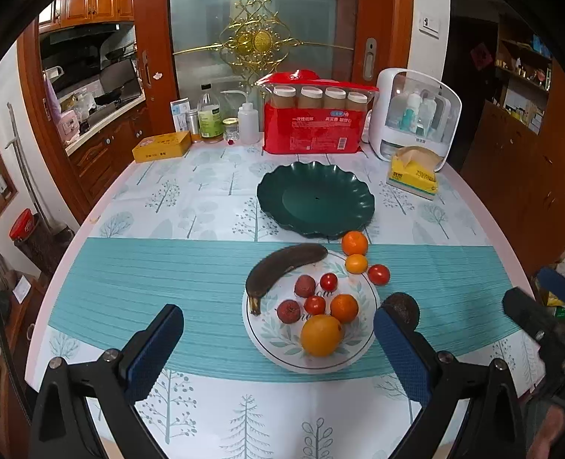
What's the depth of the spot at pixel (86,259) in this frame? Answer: 13.7 inches.
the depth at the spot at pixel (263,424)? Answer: 7.7 inches.
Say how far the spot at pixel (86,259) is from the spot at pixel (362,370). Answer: 21.2 inches.
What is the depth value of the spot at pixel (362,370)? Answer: 9.6 inches.
